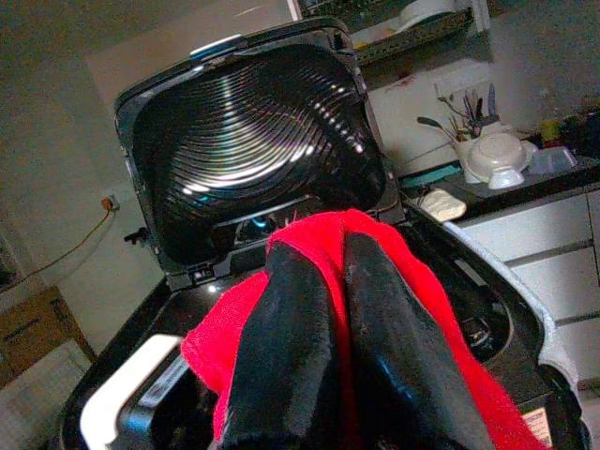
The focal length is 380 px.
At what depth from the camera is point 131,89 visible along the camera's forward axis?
70.5cm

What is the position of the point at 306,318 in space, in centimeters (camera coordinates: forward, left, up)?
(6.1, -0.1, -1.6)

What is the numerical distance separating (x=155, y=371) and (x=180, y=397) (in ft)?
0.05

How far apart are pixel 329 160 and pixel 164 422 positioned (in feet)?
2.03

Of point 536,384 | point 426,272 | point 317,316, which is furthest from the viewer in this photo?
point 536,384

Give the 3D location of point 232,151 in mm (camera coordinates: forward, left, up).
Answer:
(718, 128, 131)

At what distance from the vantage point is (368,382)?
0.06 meters

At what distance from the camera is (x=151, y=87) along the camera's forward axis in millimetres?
701

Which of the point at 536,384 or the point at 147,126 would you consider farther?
the point at 147,126

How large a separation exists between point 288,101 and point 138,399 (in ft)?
2.08

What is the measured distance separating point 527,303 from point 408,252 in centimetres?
35.8

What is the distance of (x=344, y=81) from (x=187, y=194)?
367 mm

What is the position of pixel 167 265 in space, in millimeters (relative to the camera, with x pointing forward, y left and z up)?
(787, 275, -94)

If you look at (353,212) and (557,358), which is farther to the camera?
(557,358)

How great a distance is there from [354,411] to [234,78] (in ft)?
2.31

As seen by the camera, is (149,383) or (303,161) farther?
(303,161)

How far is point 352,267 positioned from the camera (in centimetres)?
7.8

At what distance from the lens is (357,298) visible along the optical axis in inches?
2.72

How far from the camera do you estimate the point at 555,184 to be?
32.71 inches

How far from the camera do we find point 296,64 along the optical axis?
68.7 centimetres

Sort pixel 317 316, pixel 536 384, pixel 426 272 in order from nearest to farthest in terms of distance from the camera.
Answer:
pixel 317 316 → pixel 426 272 → pixel 536 384

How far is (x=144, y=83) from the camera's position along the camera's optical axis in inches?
27.53

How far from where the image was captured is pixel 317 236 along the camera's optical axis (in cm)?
8.8
